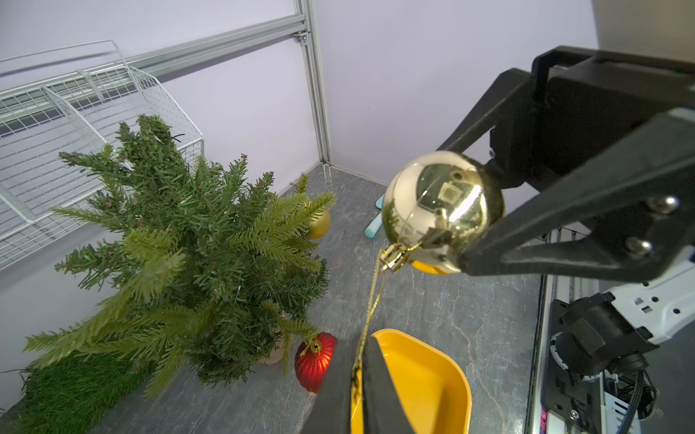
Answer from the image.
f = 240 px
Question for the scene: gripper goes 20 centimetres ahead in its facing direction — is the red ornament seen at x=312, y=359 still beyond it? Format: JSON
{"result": false}
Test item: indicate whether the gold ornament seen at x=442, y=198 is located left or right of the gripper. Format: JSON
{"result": "right"}
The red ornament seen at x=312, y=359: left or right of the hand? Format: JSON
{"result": "left"}
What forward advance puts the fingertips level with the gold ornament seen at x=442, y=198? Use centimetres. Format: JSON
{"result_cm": 3.5}
